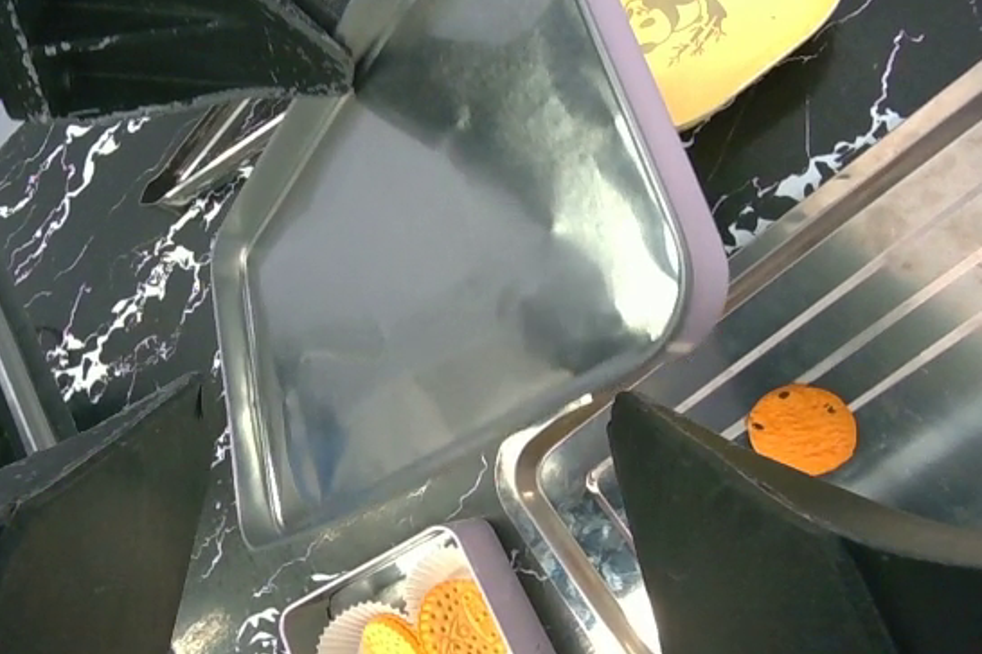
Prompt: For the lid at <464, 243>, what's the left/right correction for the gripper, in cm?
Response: right: 1.3cm

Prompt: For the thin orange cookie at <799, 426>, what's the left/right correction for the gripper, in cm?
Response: right: 17.8cm

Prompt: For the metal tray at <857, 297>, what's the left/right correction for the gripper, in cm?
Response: right: 20.9cm

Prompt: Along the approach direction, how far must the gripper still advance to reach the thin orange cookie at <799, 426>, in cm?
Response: approx. 8.4cm

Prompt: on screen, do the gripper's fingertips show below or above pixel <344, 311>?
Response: below

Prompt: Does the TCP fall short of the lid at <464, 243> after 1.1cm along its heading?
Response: yes

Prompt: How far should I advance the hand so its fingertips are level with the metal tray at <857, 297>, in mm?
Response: approx. 133mm

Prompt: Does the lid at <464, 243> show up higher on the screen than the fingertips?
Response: yes

